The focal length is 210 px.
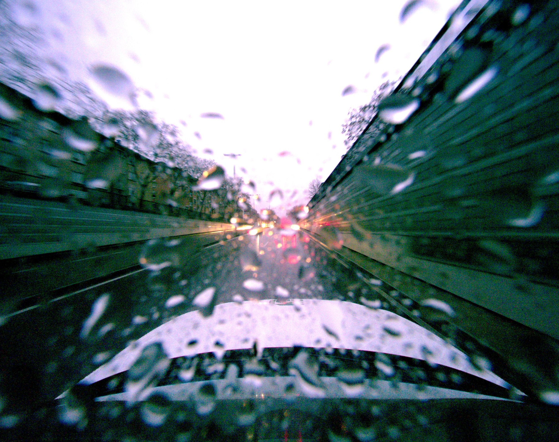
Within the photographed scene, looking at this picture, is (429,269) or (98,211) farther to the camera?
(98,211)

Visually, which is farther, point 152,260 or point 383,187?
point 152,260

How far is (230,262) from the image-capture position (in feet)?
24.7

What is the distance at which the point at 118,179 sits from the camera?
3577 cm

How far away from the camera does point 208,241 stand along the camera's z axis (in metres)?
14.1

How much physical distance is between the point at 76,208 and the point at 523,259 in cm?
2032

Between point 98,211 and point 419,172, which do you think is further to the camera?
point 98,211

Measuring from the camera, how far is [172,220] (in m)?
25.7

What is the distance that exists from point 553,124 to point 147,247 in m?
25.0

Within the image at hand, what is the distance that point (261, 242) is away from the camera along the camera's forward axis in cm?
4378

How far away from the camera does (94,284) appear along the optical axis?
521 cm

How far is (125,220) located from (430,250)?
21711 mm

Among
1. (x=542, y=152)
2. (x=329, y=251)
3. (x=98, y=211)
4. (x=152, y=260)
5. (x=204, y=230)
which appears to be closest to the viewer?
(x=542, y=152)

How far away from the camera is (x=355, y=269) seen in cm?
632

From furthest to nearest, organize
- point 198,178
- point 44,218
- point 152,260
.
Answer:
point 198,178
point 44,218
point 152,260

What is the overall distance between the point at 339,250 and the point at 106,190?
3845cm

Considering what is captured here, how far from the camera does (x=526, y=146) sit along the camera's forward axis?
244cm

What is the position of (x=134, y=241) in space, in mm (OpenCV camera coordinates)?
(-13576, 1981, 19057)

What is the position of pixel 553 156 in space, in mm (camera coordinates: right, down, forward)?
(2856, -662, 2212)

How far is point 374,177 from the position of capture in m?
6.55

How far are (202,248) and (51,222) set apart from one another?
9593mm

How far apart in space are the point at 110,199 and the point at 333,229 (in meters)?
36.6

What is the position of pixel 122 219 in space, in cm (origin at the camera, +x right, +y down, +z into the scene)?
(-1372, -5, 1786)
